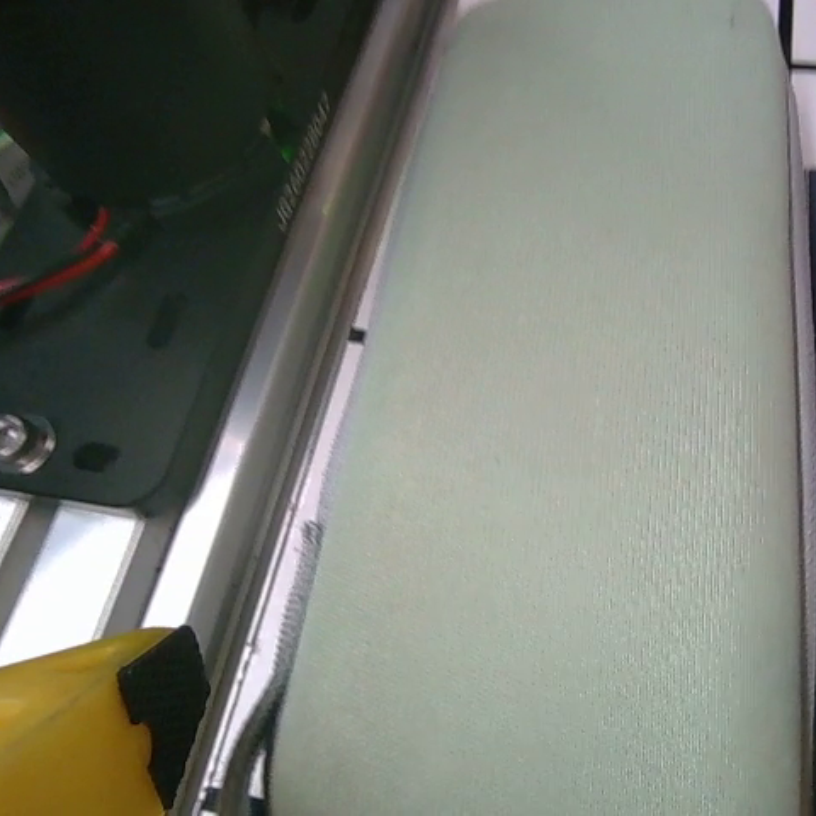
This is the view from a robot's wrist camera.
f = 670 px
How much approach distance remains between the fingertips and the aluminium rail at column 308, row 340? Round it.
about 0.09m
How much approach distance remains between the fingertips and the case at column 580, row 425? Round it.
about 0.02m
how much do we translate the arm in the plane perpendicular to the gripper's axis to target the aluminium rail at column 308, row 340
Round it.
0.05m left; 0.02m up
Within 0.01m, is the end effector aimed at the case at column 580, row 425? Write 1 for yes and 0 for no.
0
